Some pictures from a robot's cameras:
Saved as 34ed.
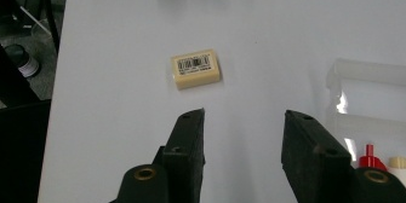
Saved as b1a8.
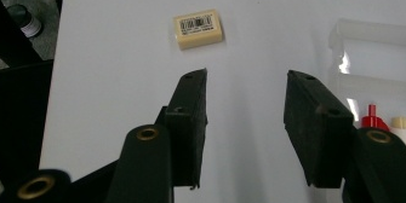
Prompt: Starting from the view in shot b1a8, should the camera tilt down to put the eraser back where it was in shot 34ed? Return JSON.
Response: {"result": "no"}

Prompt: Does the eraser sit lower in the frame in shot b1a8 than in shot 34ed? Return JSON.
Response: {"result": "no"}

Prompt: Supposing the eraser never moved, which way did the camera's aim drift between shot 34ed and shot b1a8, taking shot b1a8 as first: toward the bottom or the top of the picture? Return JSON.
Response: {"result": "the top"}

